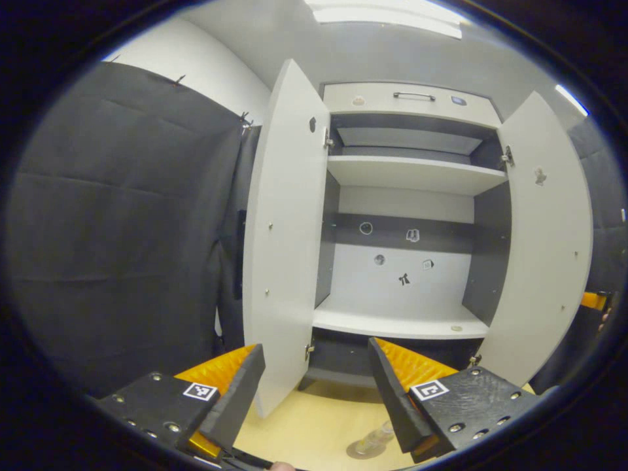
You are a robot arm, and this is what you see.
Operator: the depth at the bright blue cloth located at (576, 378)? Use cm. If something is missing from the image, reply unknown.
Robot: unknown
Operator: For this image, determine the depth of pixel (337, 174). Use cm.
Robot: 62.1
Operator: How far apart are the cabinet shelves located at (401, 324) and pixel (409, 290) in real space, point to point? Use cm. If something is missing from the image, reply unknown.
Robot: 23.1
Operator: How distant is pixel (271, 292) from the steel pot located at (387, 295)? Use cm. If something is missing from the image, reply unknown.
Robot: unknown
Operator: Compute the depth of pixel (220, 143) in camera coordinates. Use cm.
Robot: 103.2
Operator: Find a white cabinet and give the pixel. If something is missing from the image, reply unknown.
Robot: (409, 261)
